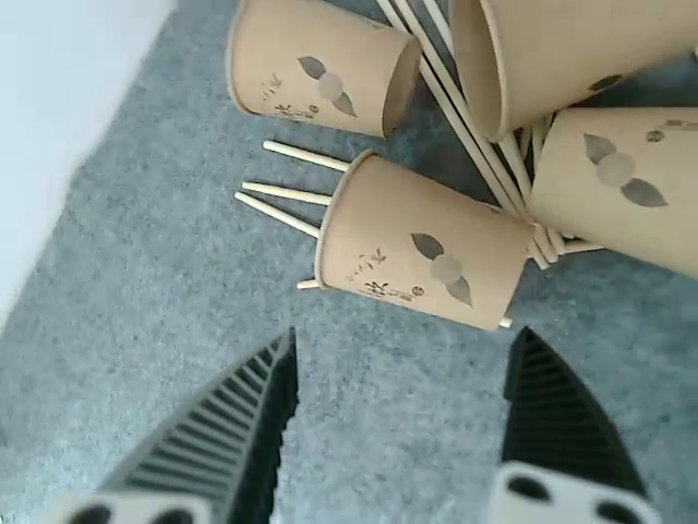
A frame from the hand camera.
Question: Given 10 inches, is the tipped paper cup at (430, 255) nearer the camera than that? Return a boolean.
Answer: true

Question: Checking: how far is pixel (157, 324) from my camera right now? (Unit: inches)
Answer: 14.1

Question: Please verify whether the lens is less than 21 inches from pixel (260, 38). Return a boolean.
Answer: true

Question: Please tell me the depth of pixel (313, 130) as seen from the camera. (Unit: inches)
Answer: 12.2

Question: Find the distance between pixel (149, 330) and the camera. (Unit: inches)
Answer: 14.3

